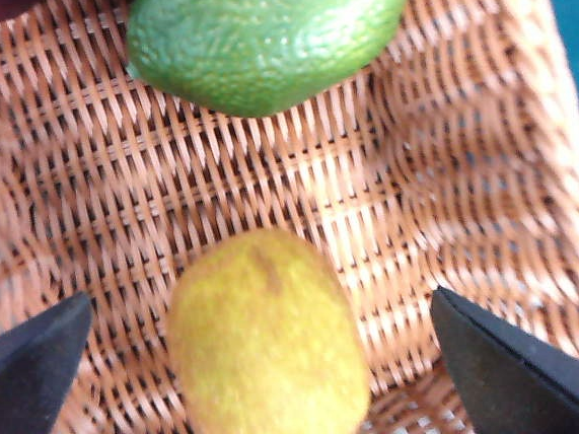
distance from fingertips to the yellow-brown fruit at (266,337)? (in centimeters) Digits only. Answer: 1.1
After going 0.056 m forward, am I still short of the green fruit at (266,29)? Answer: No
